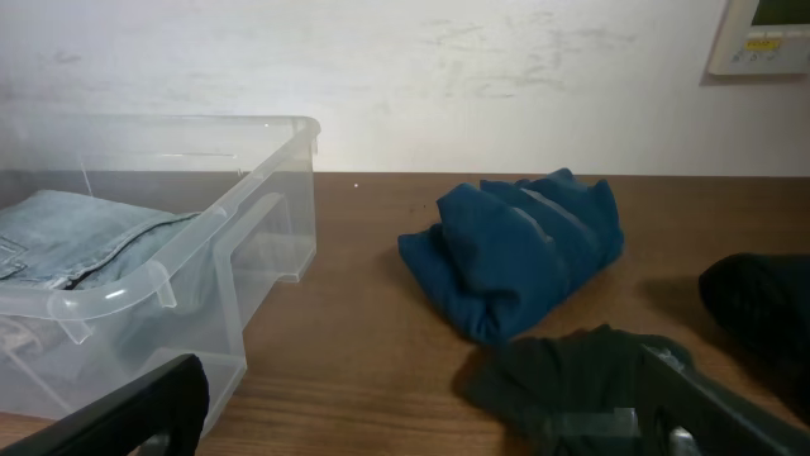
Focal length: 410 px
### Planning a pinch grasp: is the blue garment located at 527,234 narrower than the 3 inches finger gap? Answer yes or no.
No.

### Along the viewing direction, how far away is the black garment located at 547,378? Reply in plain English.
The depth at the black garment located at 547,378 is 10 inches.

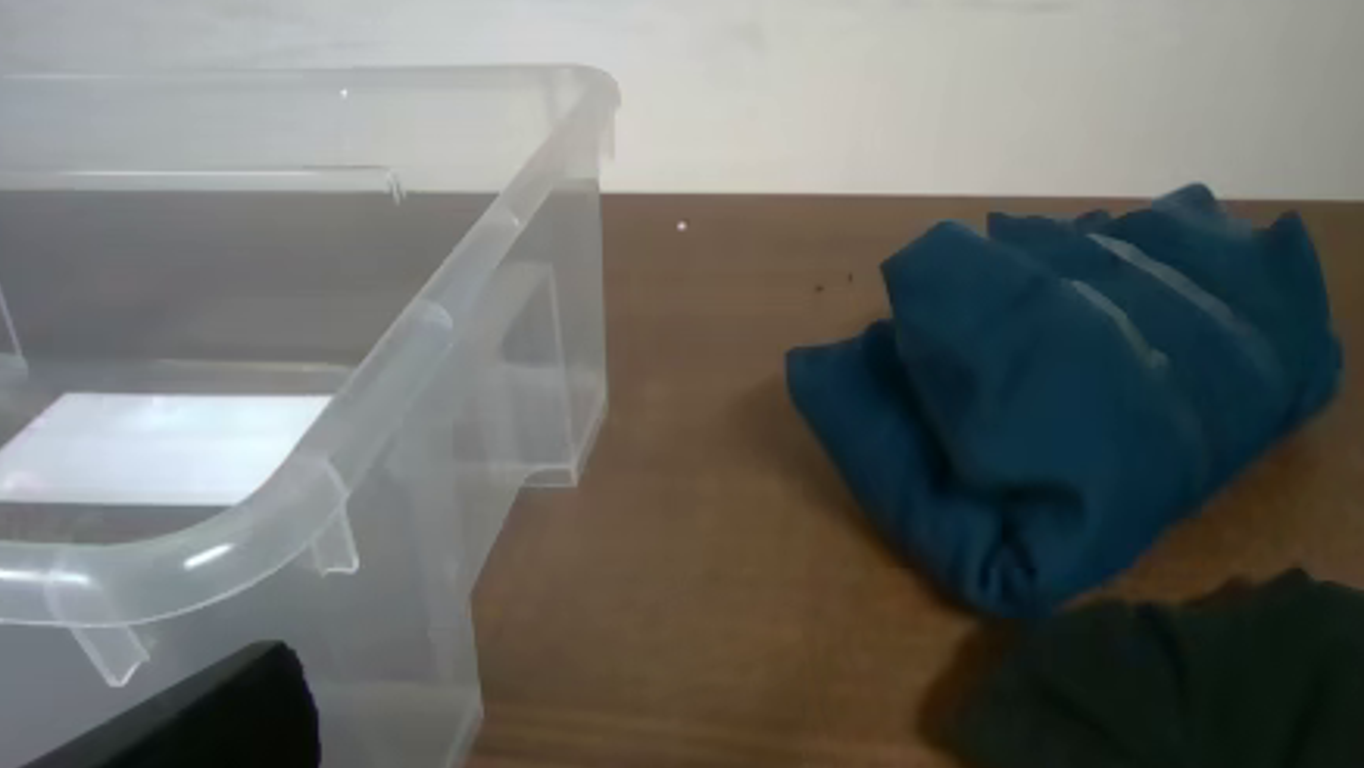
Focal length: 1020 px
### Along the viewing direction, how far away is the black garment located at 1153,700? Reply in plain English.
The depth at the black garment located at 1153,700 is 10 inches.

